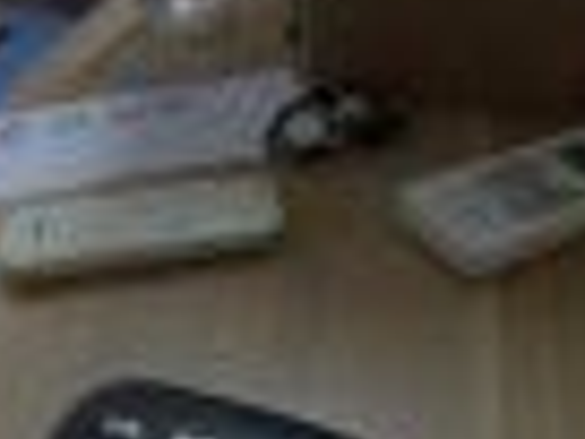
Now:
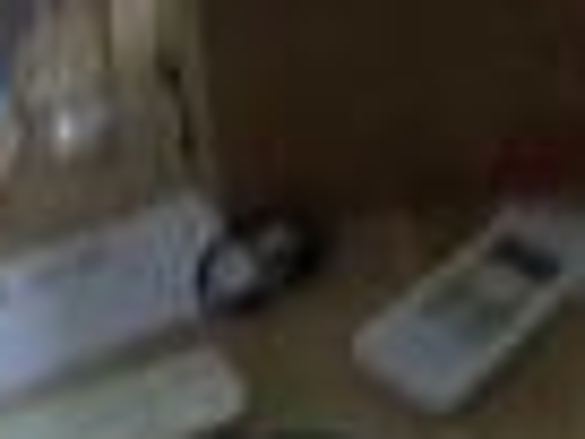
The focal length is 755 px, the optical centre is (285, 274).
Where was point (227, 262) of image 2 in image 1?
[301, 120]
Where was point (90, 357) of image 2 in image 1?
[146, 176]
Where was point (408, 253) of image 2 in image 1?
[481, 148]
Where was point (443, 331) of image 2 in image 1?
[492, 199]
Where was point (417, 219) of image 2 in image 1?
[498, 125]
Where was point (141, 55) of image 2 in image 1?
out of view
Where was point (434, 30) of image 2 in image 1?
out of view
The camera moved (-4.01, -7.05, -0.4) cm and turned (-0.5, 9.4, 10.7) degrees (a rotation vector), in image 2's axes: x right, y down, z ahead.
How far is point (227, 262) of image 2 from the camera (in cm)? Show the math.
Match in image 1: (301, 120)
Lens distortion: small
With the camera's turn undone = (301, 120) rotated by (0.5, -9.4, -10.7) degrees = (147, 122)
Shift in y = 122 − 262 = -140 px
Pixels from centre = 122 − 274 = -152 px
Depth = (focal length × move down − pixels from centre × move ahead) ÷ shift = (755 × (-7.05) − (-152) × (-0.4)) ÷ (-140) = (-5322.75 − 60.8) ÷ (-140) = -5383.55 ÷ (-140) = 38.5 cm
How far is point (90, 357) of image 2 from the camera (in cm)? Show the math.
Match in image 1: (146, 176)
Lens distortion: small
With the camera's turn undone = (146, 176) rotated by (0.5, -9.4, -10.7) degrees = (-4, 205)
Shift in y = 205 − 357 = -152 px
Pixels from centre = 205 − 274 = -69 px
Depth = (focal length × move down − pixels from centre × move ahead) ÷ shift = (755 × (-7.05) − (-69) × (-0.4)) ÷ (-152) = (-5322.75 − 27.6) ÷ (-152) = -5350.35 ÷ (-152) = 35.2 cm
